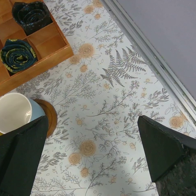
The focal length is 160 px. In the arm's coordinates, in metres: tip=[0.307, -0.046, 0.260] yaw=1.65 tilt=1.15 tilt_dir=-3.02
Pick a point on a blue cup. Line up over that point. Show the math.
Blue cup: at (12, 112)
Where the gripper would land: (104, 135)
Gap right in the picture: about -0.203 m
Gap up in the picture: about 0.047 m
Picture right, in the arm's axes = (cos(yaw), sin(yaw)) = (cos(1.65), sin(1.65)) = (-0.079, 0.997)
Picture up, in the arm's axes = (-sin(yaw), cos(yaw)) = (-0.997, -0.079)
Move = gap right * picture right + gap up * picture up = -0.203 * (-0.079, 0.997) + 0.047 * (-0.997, -0.079) = (-0.031, -0.206) m
Target = tip + move = (0.307, -0.046) + (-0.031, -0.206) = (0.276, -0.252) m
Length of the move = sqrt((-0.031)^2 + (-0.206)^2) = 0.208 m
Lined up before the move (within 0.02 m)? 0.208 >= 0.02, so no
